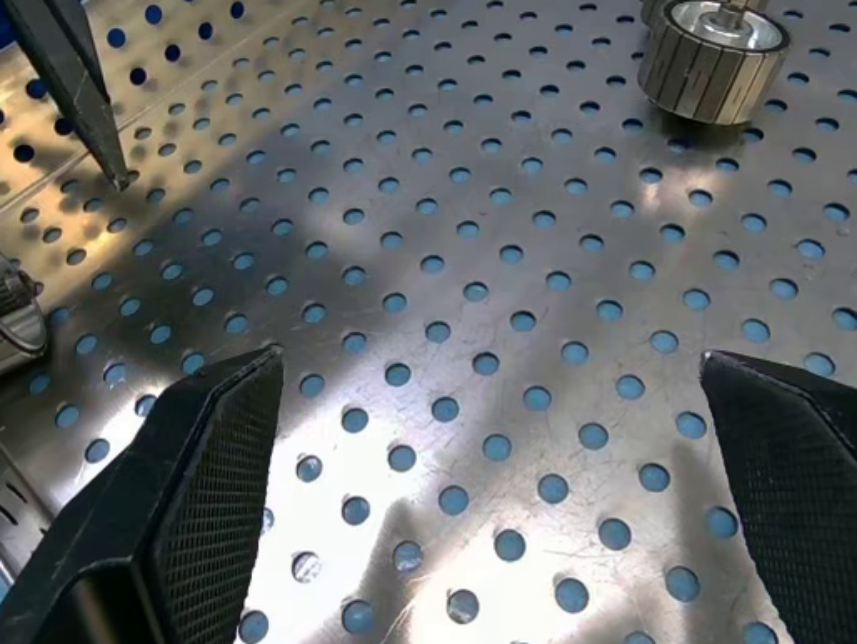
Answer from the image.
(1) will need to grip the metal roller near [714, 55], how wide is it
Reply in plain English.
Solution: 1.3 in
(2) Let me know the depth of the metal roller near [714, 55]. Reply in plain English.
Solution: About 6.5 in.
